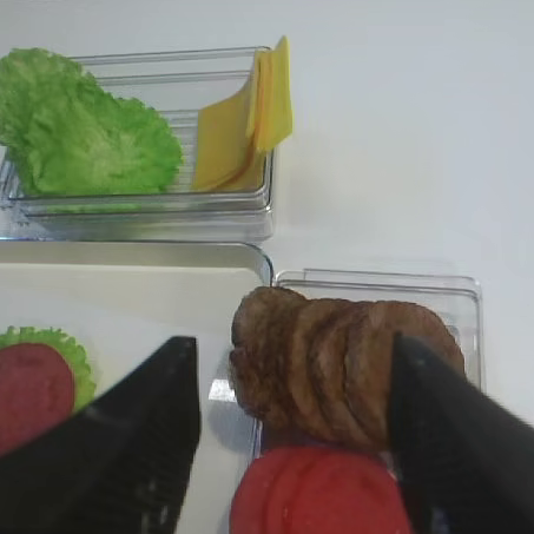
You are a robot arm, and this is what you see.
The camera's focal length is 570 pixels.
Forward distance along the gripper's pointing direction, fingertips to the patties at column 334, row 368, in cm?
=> Still 19.0 cm.
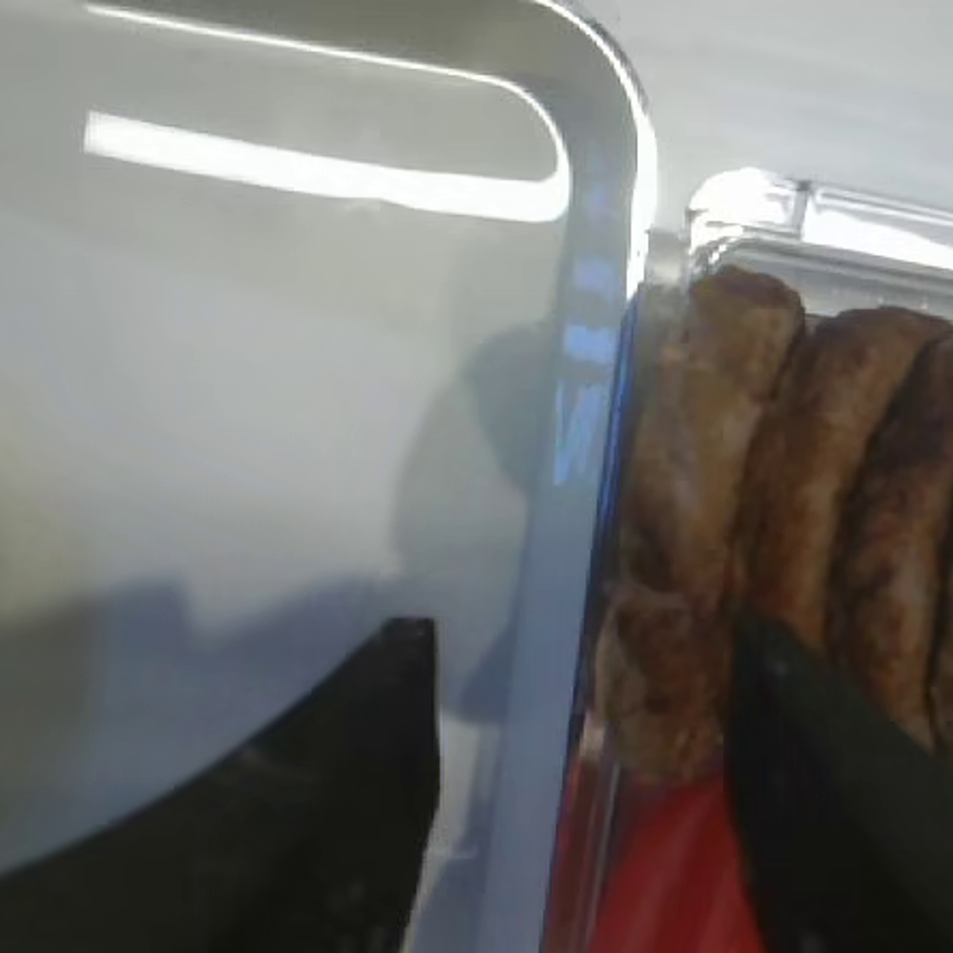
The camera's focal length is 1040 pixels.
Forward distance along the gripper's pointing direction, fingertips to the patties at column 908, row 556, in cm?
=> Still 5.4 cm.
